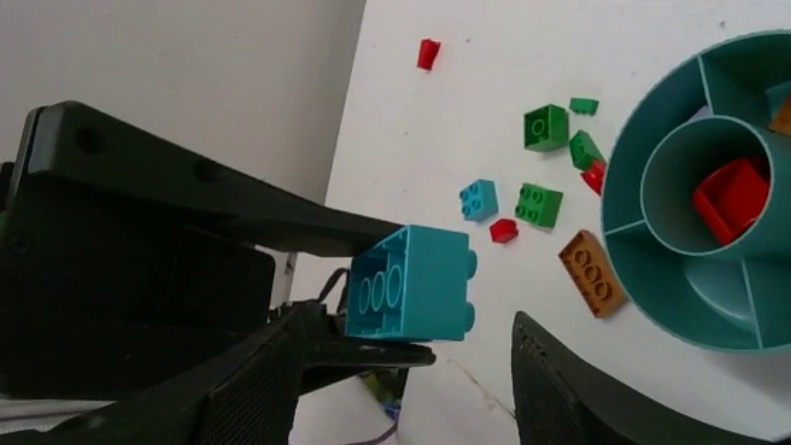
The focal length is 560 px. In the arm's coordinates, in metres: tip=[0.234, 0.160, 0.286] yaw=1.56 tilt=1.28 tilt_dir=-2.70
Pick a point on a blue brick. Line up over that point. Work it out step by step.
Blue brick: pixel (409, 283)
Going straight down, the gripper lands at: (422, 319)
Offset right in the image: about -0.003 m
Offset up in the image: about 0.010 m
Image right, in the arm's axes = (cos(yaw), sin(yaw)) = (cos(1.56), sin(1.56)) = (0.011, 1.000)
Image up, in the arm's axes = (-sin(yaw), cos(yaw)) = (-1.000, 0.011)
Move = offset right * image right + offset up * image up = -0.003 * (0.011, 1.000) + 0.010 * (-1.000, 0.011) = (-0.010, -0.003) m
Target = tip + move = (0.234, 0.160) + (-0.010, -0.003) = (0.224, 0.157) m
Length of the move = sqrt((-0.010)^2 + (-0.003)^2) = 0.010 m
Lined up before the move (within 0.02 m)? 0.010 < 0.02, so yes
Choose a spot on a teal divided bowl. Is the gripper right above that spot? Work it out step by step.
Teal divided bowl: pixel (776, 290)
Going straight down, the gripper lands at: (422, 319)
Offset right in the image: about 0.003 m
Offset up in the image: about 0.019 m
Image right, in the arm's axes = (cos(yaw), sin(yaw)) = (cos(1.56), sin(1.56)) = (0.011, 1.000)
Image up, in the arm's axes = (-sin(yaw), cos(yaw)) = (-1.000, 0.011)
Move = offset right * image right + offset up * image up = 0.003 * (0.011, 1.000) + 0.019 * (-1.000, 0.011) = (-0.019, 0.003) m
Target = tip + move = (0.234, 0.160) + (-0.019, 0.003) = (0.215, 0.163) m
Length of the move = sqrt((-0.019)^2 + 0.003^2) = 0.019 m
Lined up (within 0.02 m)? 0.019 < 0.02, so yes
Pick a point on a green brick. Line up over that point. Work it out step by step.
Green brick: pixel (548, 121)
Going straight down, the gripper lands at: (422, 319)
Offset right in the image: about -0.192 m (measured parallel to the ground, though from here the point appears right of the landing spot)
Offset up in the image: about 0.181 m
Image right, in the arm's axes = (cos(yaw), sin(yaw)) = (cos(1.56), sin(1.56)) = (0.011, 1.000)
Image up, in the arm's axes = (-sin(yaw), cos(yaw)) = (-1.000, 0.011)
Move = offset right * image right + offset up * image up = -0.192 * (0.011, 1.000) + 0.181 * (-1.000, 0.011) = (-0.183, -0.190) m
Target = tip + move = (0.234, 0.160) + (-0.183, -0.190) = (0.051, -0.030) m
Length of the move = sqrt((-0.183)^2 + (-0.190)^2) = 0.264 m
Lined up before the move (within 0.02 m)? 0.264 >= 0.02, so no
